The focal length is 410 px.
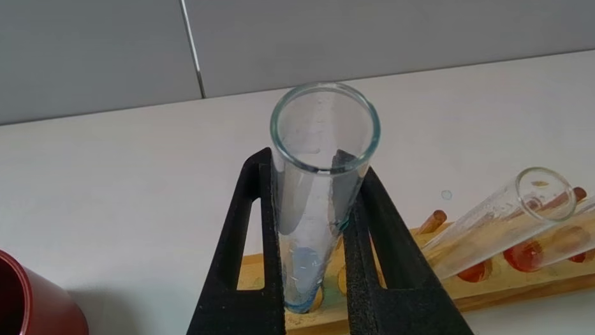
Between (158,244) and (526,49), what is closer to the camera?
(158,244)

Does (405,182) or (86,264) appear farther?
(405,182)

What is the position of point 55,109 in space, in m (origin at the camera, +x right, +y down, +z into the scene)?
(-0.217, -0.052, 0.355)

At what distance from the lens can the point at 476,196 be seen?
1.125 feet

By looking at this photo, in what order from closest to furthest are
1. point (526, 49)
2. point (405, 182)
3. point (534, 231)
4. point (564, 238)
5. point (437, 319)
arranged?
1. point (437, 319)
2. point (534, 231)
3. point (564, 238)
4. point (405, 182)
5. point (526, 49)

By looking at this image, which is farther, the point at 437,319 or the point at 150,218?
the point at 150,218

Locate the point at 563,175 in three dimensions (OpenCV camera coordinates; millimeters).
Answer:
(222, 7, 357)

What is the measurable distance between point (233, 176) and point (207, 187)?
0.078ft

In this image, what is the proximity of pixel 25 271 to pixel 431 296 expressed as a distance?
21.0 cm

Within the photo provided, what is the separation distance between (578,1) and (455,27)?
10.6 cm

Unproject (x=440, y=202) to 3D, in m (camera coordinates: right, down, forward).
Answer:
(0.115, 0.029, 0.339)

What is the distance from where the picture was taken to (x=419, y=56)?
389 millimetres

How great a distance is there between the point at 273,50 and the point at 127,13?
0.384 ft

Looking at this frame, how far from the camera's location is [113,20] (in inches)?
11.34

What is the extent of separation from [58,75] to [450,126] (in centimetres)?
33.8

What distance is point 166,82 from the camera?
35.3cm

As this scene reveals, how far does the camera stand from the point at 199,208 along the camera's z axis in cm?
32.8

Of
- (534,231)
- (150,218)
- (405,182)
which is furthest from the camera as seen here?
(405,182)

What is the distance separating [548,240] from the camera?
0.21m

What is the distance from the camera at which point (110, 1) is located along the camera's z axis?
0.899ft

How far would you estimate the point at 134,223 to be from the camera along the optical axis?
31.9cm

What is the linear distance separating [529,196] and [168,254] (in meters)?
0.25

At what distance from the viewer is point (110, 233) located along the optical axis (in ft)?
1.03
